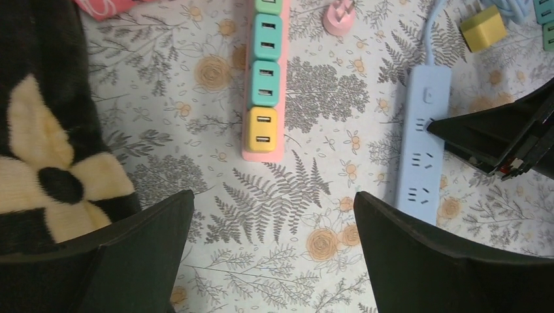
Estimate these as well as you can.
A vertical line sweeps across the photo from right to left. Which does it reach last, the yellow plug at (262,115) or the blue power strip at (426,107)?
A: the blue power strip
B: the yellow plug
B: the yellow plug

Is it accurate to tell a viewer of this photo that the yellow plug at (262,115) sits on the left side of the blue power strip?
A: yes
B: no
A: yes

